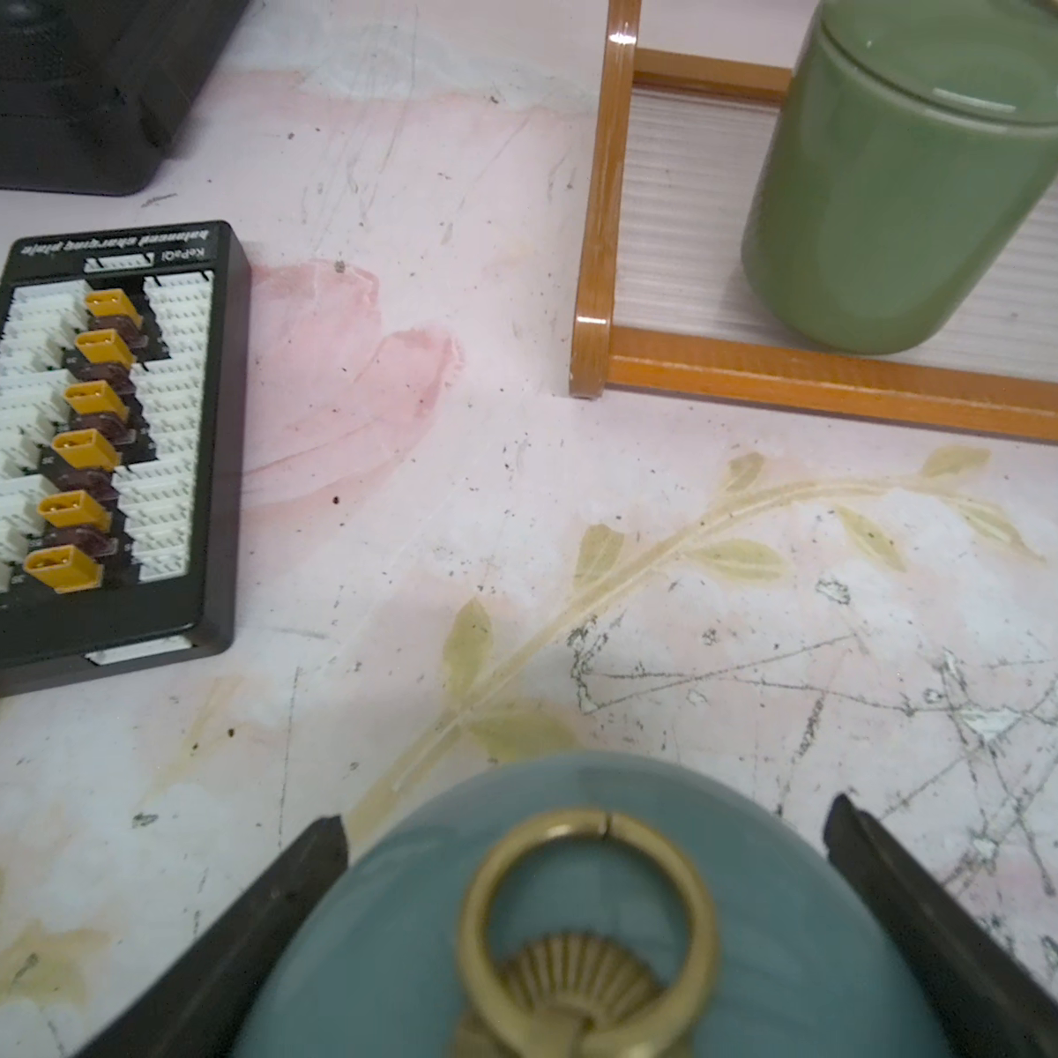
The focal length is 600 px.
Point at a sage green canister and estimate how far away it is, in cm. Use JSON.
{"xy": [944, 104], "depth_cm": 13.3}
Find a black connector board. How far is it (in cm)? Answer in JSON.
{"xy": [74, 553], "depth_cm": 14.2}
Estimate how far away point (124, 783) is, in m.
0.139
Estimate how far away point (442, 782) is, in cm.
14.4
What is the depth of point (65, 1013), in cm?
11.9
